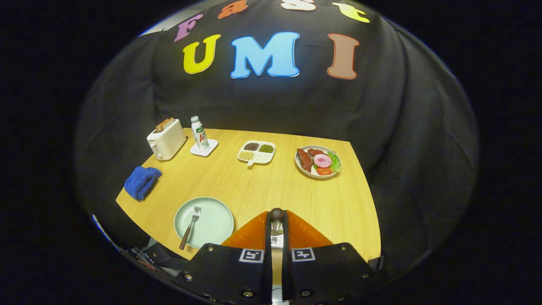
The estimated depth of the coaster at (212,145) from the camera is 65.9 cm.
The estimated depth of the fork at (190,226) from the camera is 30.5 cm.
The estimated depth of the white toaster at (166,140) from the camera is 52.4 cm.
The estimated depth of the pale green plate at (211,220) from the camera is 34.8 cm.
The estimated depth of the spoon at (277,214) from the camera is 12.8 cm.
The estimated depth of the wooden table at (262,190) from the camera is 45.8 cm.
